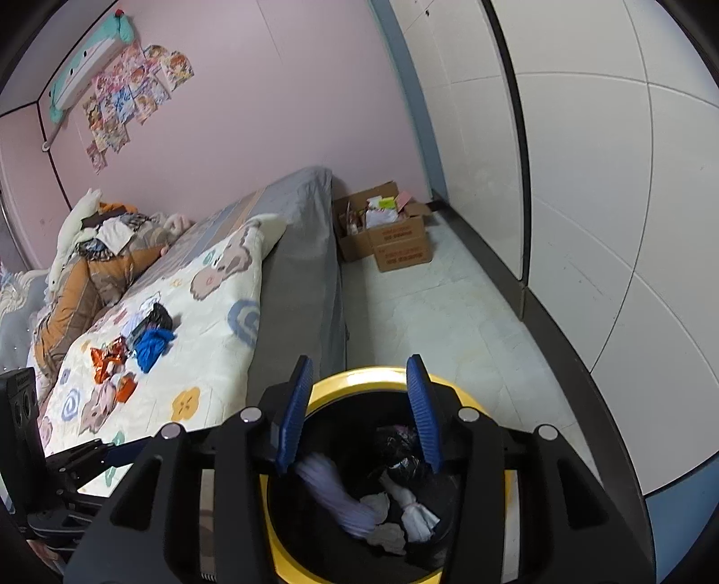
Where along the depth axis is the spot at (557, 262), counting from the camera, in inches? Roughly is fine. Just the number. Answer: 22
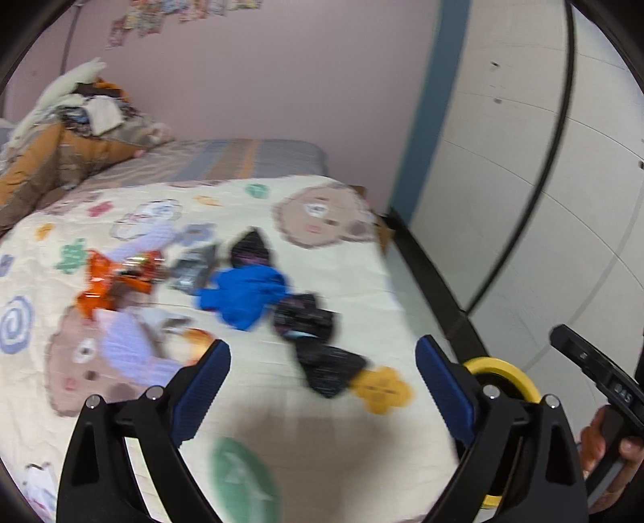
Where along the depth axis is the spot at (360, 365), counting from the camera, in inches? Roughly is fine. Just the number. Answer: 10
